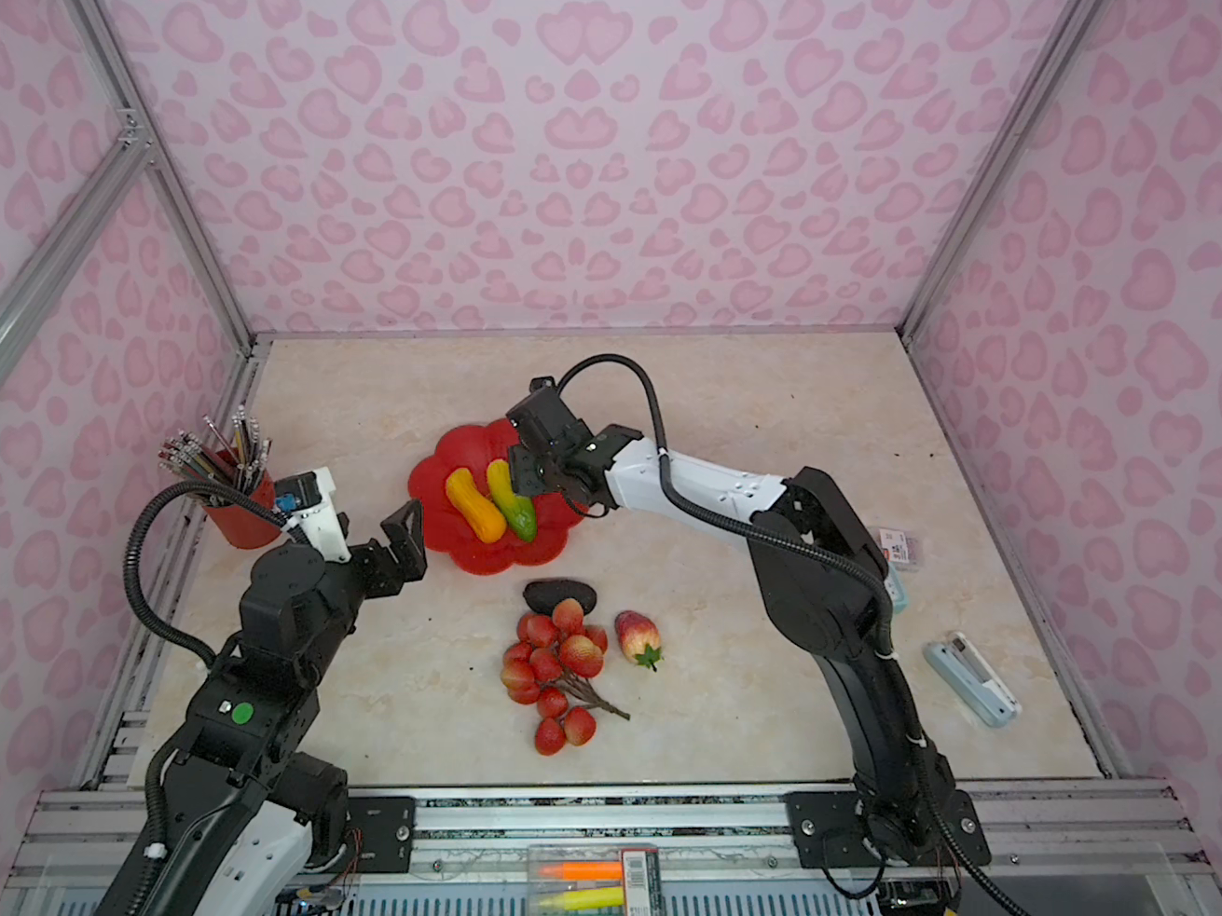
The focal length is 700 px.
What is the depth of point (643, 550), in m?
0.967
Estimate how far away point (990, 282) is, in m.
1.072
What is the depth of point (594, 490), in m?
0.719
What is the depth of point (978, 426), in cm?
111.0
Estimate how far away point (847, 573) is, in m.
0.568
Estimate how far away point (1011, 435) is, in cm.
102.3
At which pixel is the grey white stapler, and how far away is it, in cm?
(955, 657), 84.8 cm
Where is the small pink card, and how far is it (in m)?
(895, 548), 0.940 m
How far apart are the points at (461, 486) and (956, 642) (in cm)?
66.1
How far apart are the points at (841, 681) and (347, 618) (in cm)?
43.9
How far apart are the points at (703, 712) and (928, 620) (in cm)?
32.5
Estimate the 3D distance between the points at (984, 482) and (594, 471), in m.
0.740
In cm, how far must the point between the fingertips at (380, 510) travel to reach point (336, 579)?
12.5
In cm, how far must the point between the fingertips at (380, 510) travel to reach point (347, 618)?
15.0
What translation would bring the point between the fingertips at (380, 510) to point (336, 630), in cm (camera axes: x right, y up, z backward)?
-0.5, -8.0, 14.7
